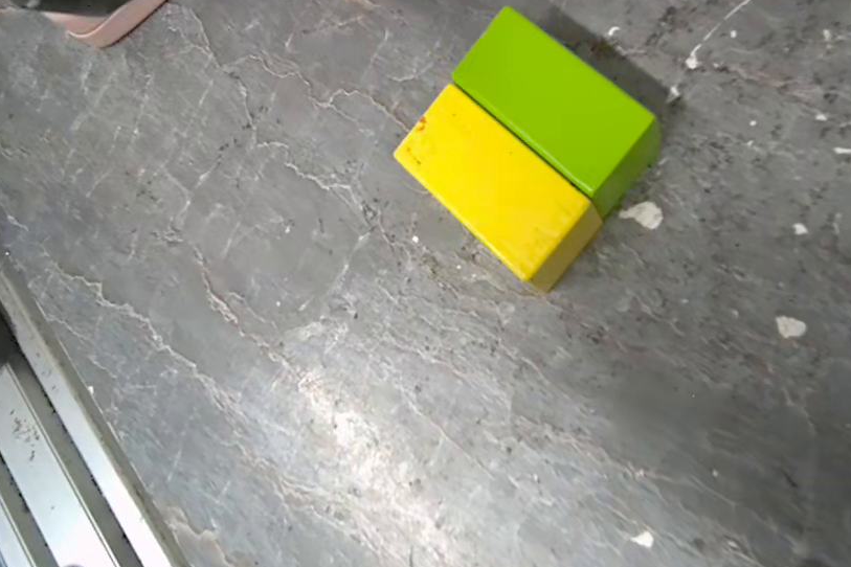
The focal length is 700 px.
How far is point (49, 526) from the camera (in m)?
0.270
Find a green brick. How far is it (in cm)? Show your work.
Pixel: (590, 130)
Edges: (529, 145), (591, 68)
Apparent size = √((591 − 529)² + (145 − 68)²) = 99 px
True size ≈ 2.8 cm
Distance = focal length × true size / apparent size = 700 × 2.8 / 99 = 19.8 cm
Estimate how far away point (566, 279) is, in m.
0.229
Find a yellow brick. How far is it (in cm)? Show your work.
Pixel: (478, 168)
Edges: (466, 225), (530, 150)
Apparent size = √((530 − 466)² + (225 − 150)²) = 99 px
True size ≈ 2.9 cm
Distance = focal length × true size / apparent size = 700 × 2.9 / 99 = 20.5 cm
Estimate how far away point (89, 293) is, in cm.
29.0
